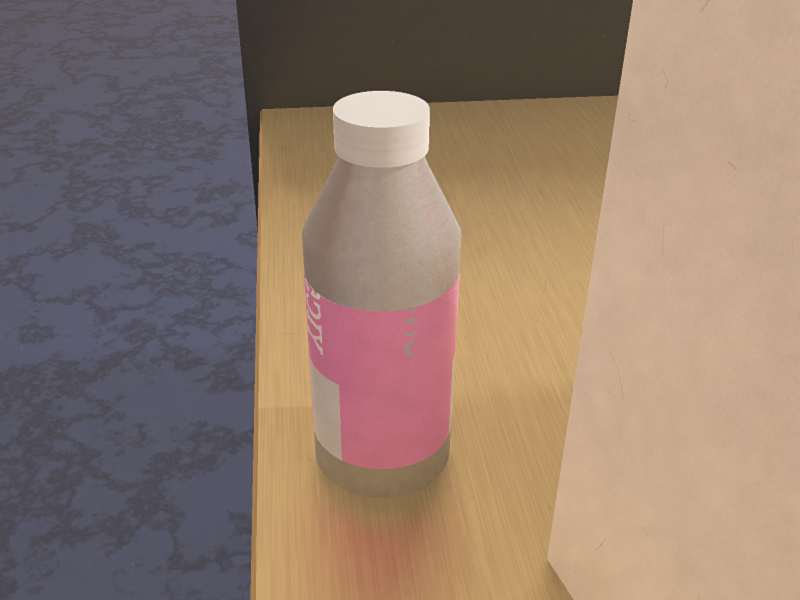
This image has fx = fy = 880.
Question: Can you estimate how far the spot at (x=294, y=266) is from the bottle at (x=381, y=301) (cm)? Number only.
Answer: 19.3

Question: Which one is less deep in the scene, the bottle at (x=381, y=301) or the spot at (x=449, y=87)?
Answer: bottle at (x=381, y=301)

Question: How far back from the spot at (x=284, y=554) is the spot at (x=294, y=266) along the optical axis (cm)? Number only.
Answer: 15.8

